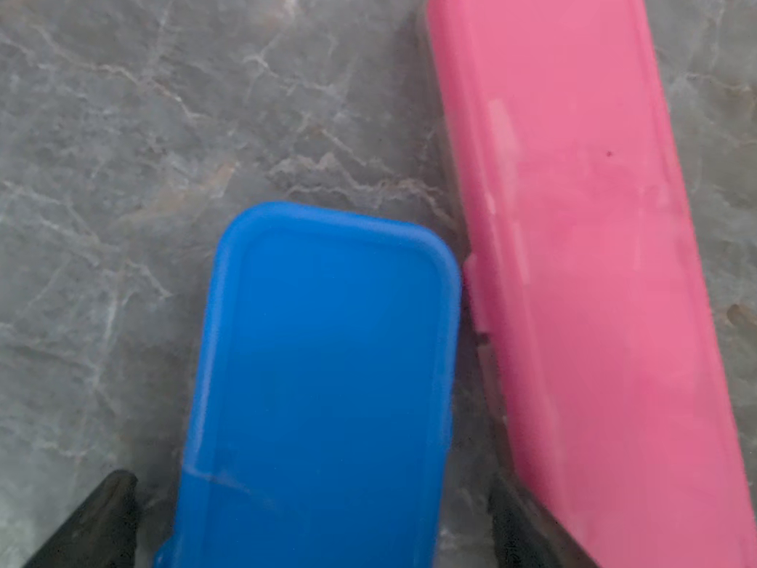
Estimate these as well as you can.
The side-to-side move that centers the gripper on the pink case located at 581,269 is 5.5 centimetres right.
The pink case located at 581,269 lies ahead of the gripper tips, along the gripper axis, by 2.1 centimetres.
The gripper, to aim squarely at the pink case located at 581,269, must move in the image up.
